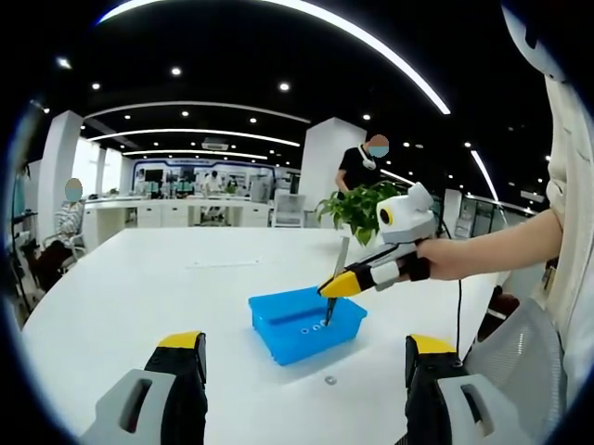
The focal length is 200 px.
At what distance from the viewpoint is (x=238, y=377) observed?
198 millimetres

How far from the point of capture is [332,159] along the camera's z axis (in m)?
3.179

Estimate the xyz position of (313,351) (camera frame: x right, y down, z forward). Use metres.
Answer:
(0.009, 0.164, 0.259)

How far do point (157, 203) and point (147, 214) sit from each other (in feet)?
0.684

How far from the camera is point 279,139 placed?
15.405 ft

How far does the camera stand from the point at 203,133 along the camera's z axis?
165.65 inches

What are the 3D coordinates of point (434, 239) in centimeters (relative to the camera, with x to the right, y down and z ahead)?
(17.1, -0.3, 22.2)

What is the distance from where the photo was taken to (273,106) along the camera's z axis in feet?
10.207

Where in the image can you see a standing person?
(362, 167)

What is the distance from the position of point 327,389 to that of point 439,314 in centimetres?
36.4

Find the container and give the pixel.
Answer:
(297, 336)

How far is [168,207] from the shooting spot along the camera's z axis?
6.752 feet

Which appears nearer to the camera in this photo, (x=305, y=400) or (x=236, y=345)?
(x=305, y=400)

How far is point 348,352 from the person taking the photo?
0.897 ft

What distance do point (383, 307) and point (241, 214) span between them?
2.693 m

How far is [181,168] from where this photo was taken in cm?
446.2

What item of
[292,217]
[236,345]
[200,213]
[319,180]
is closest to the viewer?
[236,345]

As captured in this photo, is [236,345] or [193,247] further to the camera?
[193,247]

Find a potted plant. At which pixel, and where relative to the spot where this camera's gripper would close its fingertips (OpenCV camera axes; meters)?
[357,209], offset (0.199, -0.190, 0.641)

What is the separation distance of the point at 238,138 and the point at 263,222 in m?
3.421
